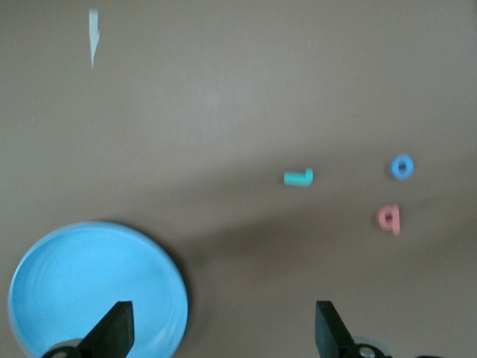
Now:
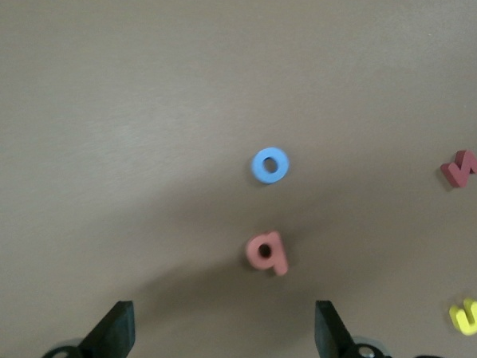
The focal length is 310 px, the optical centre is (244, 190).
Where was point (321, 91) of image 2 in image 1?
[439, 122]
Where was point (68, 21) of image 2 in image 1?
[299, 66]
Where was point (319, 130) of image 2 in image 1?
[433, 147]
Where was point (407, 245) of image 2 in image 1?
[475, 227]
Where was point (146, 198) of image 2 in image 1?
[323, 175]
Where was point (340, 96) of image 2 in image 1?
[451, 127]
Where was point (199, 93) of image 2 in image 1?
[365, 116]
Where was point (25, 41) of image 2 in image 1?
[274, 76]
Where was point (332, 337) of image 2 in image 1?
on the gripper
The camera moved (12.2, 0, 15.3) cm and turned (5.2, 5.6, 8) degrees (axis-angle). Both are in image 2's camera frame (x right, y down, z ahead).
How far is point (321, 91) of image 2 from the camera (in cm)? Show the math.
Match in image 1: (439, 122)
Lens distortion: small
Without the rotation = (439, 122) rotated by (-5.2, -5.6, -8) degrees = (388, 131)
Parallax in x = 388 - 321 = 67 px
Pixels from centre = 388 - 244 = 144 px
Depth = (focal length * move right - pixels from centre * move ahead) / parallax = (310 * 12.2 - 144 * 15.3) / 67 = (3782 - 2203.2) / 67 = 1578.8 / 67 = 23.6 cm
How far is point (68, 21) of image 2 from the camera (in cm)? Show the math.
Match in image 1: (299, 66)
Lens distortion: small
Without the rotation = (299, 66) rotated by (-5.2, -5.6, -8) degrees = (252, 94)
Parallax in x = 252 - 68 = 184 px
Pixels from centre = 252 - 244 = 8 px
Depth = (focal length * move right - pixels from centre * move ahead) / parallax = (310 * 12.2 - 8 * 15.3) / 184 = (3782 - 122.4) / 184 = 3659.6 / 184 = 19.9 cm
